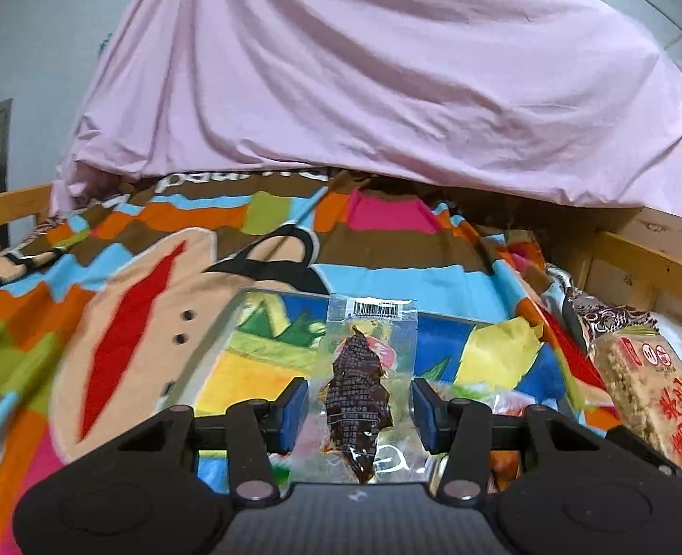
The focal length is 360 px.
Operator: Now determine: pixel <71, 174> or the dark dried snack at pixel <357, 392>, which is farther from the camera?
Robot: Probably pixel <71, 174>.
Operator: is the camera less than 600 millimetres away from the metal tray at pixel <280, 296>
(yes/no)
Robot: yes
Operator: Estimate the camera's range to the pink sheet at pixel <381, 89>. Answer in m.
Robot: Looks like 0.571 metres.
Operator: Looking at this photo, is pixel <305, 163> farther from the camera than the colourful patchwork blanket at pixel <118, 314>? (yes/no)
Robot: yes
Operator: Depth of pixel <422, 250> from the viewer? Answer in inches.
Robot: 19.1 inches from the camera.
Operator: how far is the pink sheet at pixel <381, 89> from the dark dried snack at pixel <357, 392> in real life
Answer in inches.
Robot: Close to 23.0 inches.
